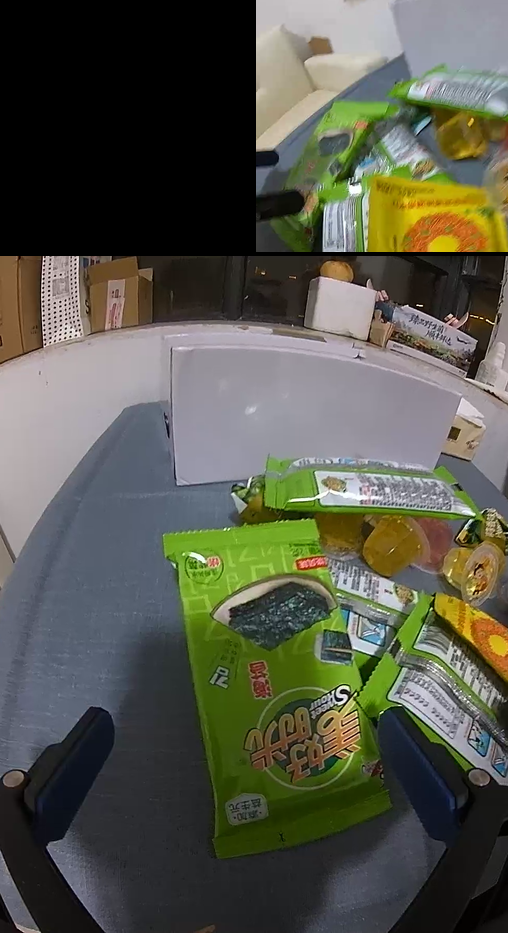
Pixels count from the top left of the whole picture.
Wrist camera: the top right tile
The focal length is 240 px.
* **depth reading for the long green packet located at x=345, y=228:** 14.6 centimetres
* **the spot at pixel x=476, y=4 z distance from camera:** 21.5 centimetres
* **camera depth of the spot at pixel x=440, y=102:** 17.8 centimetres
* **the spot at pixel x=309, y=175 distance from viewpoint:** 20.5 centimetres
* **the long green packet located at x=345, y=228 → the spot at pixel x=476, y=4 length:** 23.2 centimetres
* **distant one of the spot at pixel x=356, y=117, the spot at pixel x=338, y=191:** The spot at pixel x=356, y=117
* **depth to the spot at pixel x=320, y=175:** 19.8 centimetres
